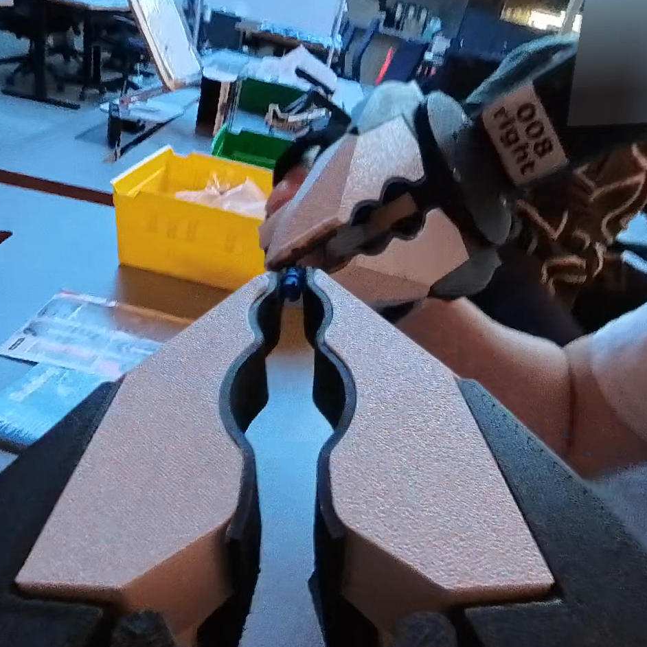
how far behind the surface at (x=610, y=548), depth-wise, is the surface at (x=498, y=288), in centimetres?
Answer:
In this image, the surface at (x=498, y=288) is behind the surface at (x=610, y=548) by roughly 95.7 cm.
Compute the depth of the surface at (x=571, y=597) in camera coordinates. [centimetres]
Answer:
The range from the camera to the surface at (x=571, y=597) is 6.4 cm.
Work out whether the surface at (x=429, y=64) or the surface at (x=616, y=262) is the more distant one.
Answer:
Between the surface at (x=429, y=64) and the surface at (x=616, y=262), the more distant from the lens is the surface at (x=429, y=64).
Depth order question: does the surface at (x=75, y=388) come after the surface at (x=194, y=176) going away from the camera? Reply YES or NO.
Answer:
NO
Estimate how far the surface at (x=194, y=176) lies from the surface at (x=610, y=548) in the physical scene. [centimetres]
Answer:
The distance from the surface at (x=610, y=548) to the surface at (x=194, y=176) is 79.1 cm.
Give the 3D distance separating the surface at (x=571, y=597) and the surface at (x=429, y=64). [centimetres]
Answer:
distance from the surface at (x=571, y=597) to the surface at (x=429, y=64) is roughly 237.5 cm
